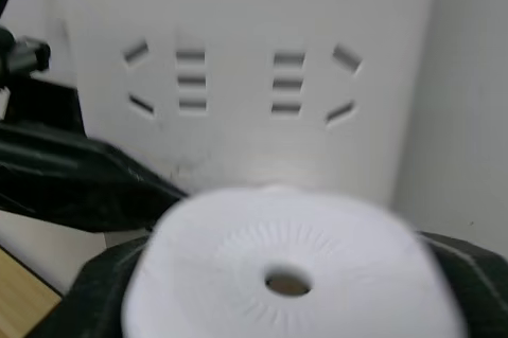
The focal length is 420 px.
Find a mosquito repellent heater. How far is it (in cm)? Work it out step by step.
Position in the image: (288, 322)
Endpoints: (122, 323), (463, 323)
Span in pixels = 463 - 122 = 341 px
True span ≈ 5.6 cm
Distance = focal length * true span / span in pixels = 420 * 5.6 / 341 = 6.9 cm
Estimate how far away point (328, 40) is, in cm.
9.3
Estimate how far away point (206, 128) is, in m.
0.105
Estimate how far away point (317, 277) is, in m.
0.074
